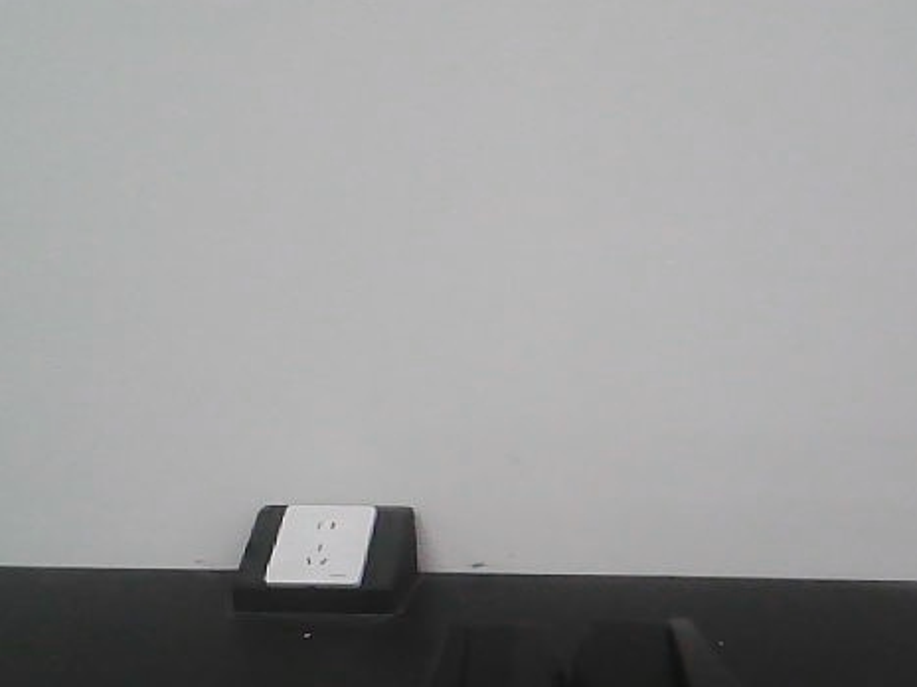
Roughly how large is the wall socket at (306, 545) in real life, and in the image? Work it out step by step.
Actual size ≈ 8.5 cm
Opposite edges: (273, 545), (368, 545)
Size in the image = 368 − 273 = 95 px
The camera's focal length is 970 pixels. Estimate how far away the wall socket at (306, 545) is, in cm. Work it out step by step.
Distance from the camera = focal length × actual size ÷ size in the image = 970 × 8.5 ÷ 95 = 86.8 cm
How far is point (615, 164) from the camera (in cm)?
80.4
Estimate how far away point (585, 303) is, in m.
0.837
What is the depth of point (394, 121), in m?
0.808
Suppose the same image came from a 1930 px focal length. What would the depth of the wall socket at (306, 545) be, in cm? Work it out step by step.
Distance from the camera = focal length × actual size ÷ size in the image = 1930 × 8.5 ÷ 95 = 172.7 cm
